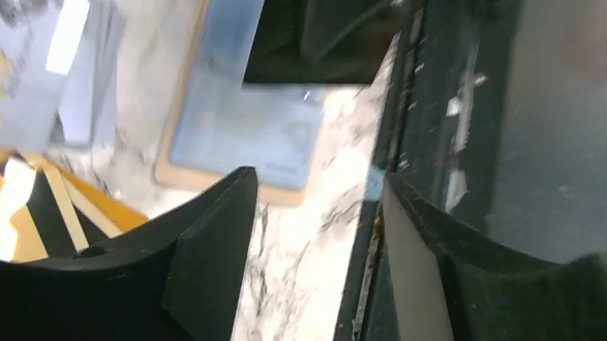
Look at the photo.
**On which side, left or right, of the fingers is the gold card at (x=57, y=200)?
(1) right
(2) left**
2

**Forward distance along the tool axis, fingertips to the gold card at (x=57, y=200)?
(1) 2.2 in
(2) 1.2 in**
2

